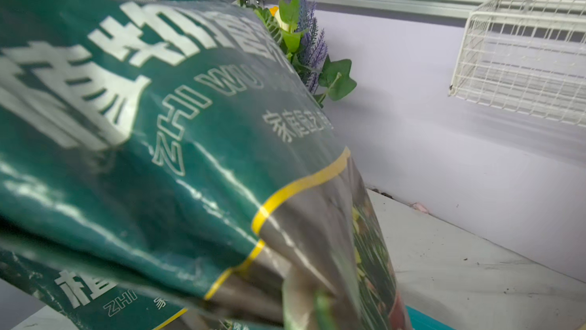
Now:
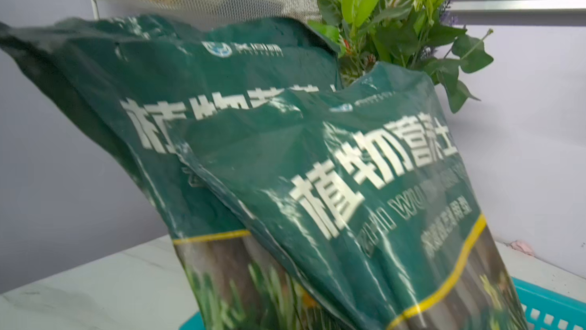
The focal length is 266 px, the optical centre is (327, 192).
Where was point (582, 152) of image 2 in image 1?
[452, 135]
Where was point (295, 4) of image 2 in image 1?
hidden
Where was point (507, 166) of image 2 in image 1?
[403, 144]
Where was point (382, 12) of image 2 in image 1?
hidden
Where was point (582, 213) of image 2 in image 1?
[456, 181]
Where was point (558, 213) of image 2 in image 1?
[441, 181]
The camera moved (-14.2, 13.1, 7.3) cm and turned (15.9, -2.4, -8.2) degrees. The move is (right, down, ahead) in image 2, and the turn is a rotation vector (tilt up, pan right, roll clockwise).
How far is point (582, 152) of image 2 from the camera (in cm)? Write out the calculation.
In image 1: (452, 135)
Lens distortion: small
Corrected for the turn = (452, 135) rotated by (-15.9, 2.4, 8.2) degrees = (466, 228)
Shift in x = 466 - 582 = -116 px
Pixels from centre = 466 - 327 = 139 px
Depth = (focal length · move right - pixels from centre · move ahead) / shift = (266 · (-14.2) - 139 · 7.3) / (-116) = (-3777.2 - 1014.7) / (-116) = -4791.9 / (-116) = 41.3 cm
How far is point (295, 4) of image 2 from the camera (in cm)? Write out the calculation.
In image 1: hidden, so can't triangulate
Estimated depth ≈ 36.8 cm
